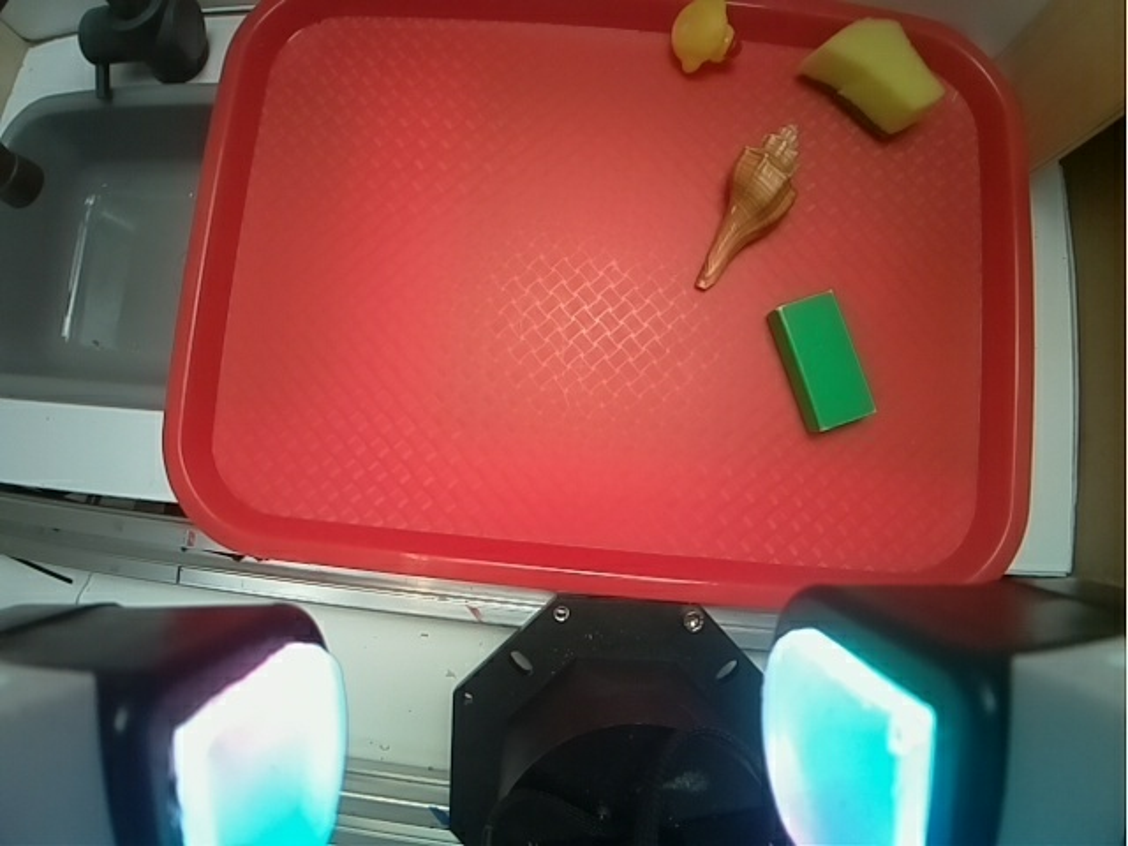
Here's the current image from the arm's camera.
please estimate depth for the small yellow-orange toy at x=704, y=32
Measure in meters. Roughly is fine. 0.27 m.
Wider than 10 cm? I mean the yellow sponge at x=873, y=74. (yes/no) No.
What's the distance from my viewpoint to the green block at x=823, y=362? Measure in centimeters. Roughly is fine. 27 cm.
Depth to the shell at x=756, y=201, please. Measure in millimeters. 263 mm.
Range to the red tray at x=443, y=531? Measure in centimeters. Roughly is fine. 28 cm.
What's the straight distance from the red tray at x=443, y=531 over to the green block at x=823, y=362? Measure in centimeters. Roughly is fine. 20 cm.
